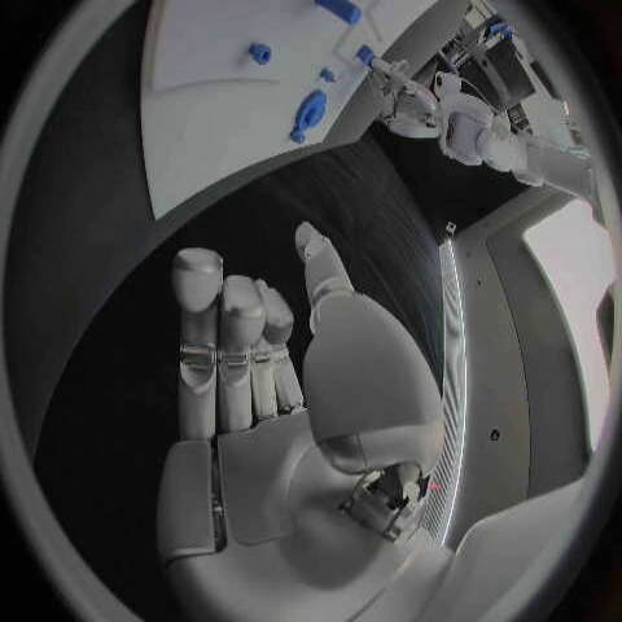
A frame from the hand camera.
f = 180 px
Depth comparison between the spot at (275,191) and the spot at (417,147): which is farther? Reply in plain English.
Between the spot at (275,191) and the spot at (417,147), the object deeper in the scene is the spot at (417,147).
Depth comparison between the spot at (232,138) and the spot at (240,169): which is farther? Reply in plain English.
Between the spot at (232,138) and the spot at (240,169), the object deeper in the scene is the spot at (240,169).
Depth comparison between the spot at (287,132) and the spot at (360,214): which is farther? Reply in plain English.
Between the spot at (287,132) and the spot at (360,214), the object deeper in the scene is the spot at (360,214).
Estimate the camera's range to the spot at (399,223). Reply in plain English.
From the viewpoint of this photo, the spot at (399,223) is 152.6 cm away.
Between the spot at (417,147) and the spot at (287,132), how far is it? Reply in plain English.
The estimated distance from the spot at (417,147) to the spot at (287,132) is 294.0 cm.
